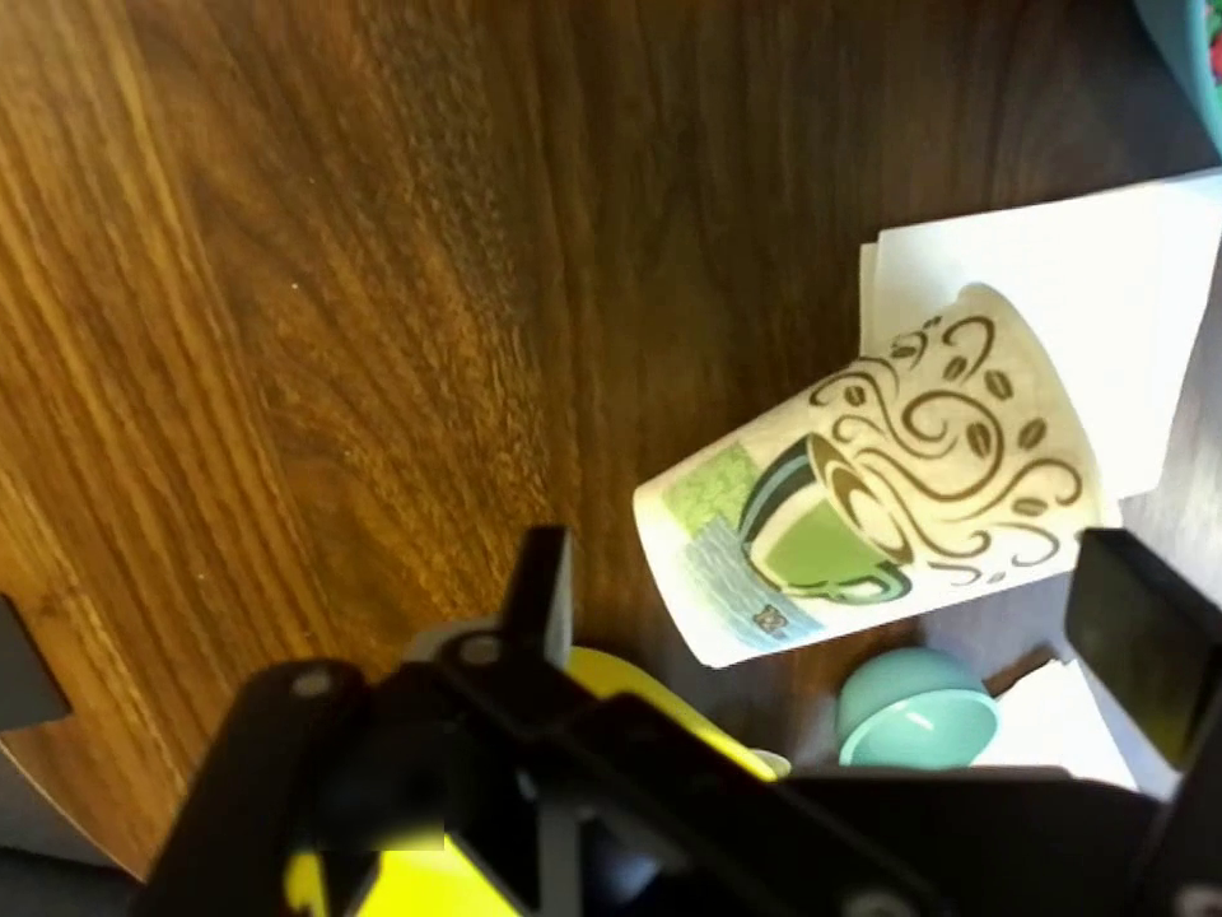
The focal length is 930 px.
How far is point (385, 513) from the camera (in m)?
0.284
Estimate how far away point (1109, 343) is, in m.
0.313
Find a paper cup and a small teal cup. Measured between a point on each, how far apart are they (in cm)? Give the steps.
Paper cup: at (904, 494), depth ~ 20.5 cm
Small teal cup: at (915, 702), depth ~ 33.1 cm
Difference in the image plane ~ 8.8 cm
Depth difference = 33.1 - 20.5 = 12.6 cm
Straight-line distance = sqrt(difference in the image plane**2 + depth difference**2) = sqrt(8.8**2 + 12.6**2) = 15.4 cm
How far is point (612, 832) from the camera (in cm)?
8.7
